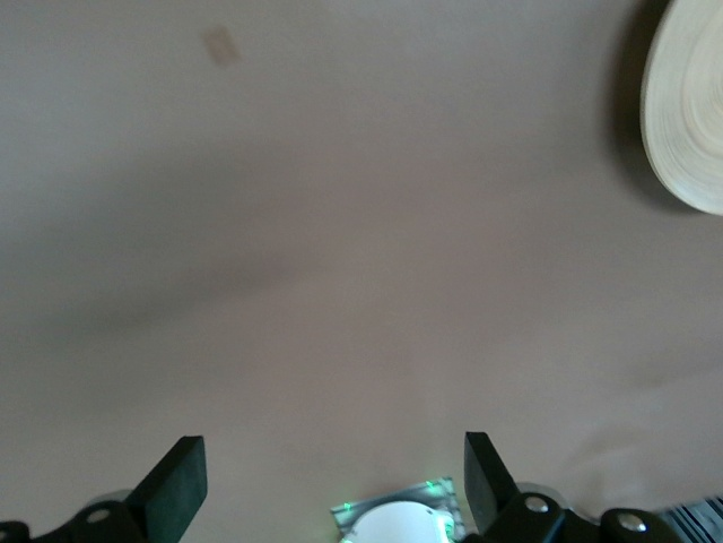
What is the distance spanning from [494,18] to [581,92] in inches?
4.69

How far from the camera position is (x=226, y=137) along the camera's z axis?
0.42 meters

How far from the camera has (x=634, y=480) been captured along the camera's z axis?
72.4 cm

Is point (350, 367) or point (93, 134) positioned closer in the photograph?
point (93, 134)

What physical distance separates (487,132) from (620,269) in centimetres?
25.4

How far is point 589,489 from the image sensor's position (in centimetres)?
72.1

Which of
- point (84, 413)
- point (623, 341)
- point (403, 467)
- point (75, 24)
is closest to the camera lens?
point (75, 24)

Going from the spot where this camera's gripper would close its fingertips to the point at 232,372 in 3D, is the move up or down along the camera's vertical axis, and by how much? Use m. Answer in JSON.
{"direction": "down", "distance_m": 0.057}

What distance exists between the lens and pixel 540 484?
0.70 meters

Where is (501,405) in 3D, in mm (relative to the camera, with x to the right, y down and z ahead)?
(192, 182, 616)

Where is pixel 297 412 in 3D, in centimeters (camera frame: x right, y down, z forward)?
(-9.0, 18.0, 58.1)

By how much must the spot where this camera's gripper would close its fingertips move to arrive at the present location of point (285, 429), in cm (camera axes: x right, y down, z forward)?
(-9.8, 14.5, 42.7)

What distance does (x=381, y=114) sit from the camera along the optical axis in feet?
1.42

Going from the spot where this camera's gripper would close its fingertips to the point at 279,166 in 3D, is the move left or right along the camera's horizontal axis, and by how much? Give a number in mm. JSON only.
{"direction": "left", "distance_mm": 76}

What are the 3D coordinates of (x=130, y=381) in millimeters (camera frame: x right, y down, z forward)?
(-287, 129, 532)

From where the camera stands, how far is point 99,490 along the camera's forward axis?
23.70 inches

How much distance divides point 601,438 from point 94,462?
0.73 metres

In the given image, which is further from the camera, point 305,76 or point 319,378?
point 319,378

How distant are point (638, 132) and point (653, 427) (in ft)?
1.52

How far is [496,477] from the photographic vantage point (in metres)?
0.12

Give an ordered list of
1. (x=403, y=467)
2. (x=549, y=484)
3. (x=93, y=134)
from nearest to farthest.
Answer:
(x=93, y=134), (x=403, y=467), (x=549, y=484)

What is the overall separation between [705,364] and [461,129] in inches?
20.26

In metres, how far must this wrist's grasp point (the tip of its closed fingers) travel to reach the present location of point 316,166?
0.33

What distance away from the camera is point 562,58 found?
42.9 cm

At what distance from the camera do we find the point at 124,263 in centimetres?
46.6

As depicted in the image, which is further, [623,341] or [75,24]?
[623,341]

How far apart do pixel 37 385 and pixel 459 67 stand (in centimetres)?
59.5
